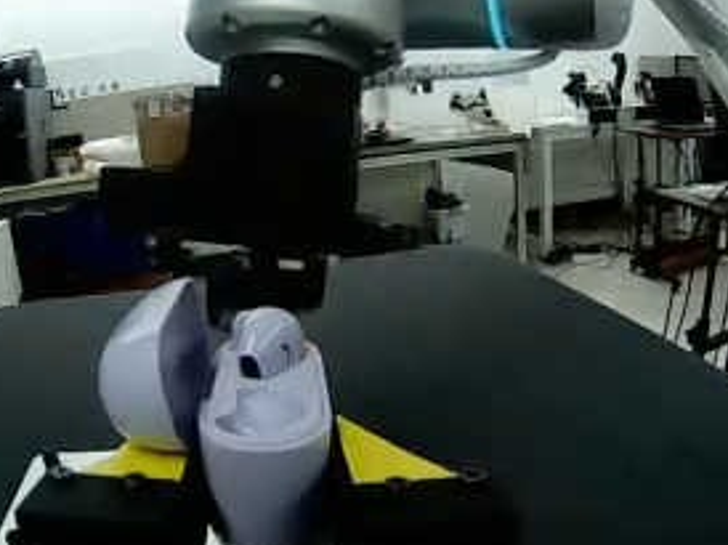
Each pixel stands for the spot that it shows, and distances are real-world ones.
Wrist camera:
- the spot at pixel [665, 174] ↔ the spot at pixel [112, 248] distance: 3.29 metres
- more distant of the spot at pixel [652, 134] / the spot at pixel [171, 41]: the spot at pixel [171, 41]
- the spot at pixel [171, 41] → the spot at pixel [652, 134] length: 2.53 metres
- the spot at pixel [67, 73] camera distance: 2.63 metres
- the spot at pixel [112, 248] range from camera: 2.67 metres
